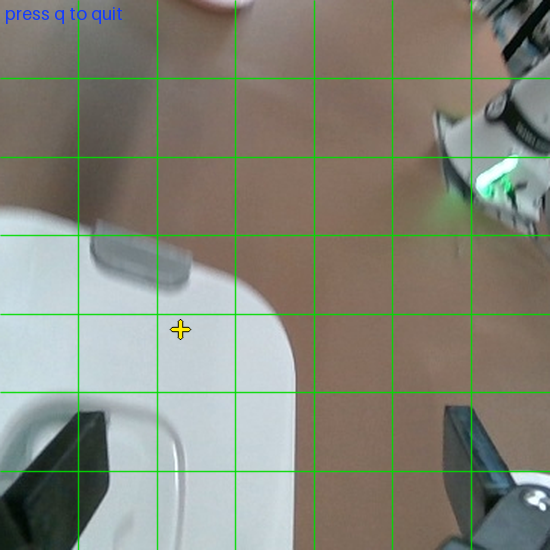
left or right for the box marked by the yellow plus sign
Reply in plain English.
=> Going by the photo, left.
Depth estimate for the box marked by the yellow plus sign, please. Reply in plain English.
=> 35.2 centimetres or so.
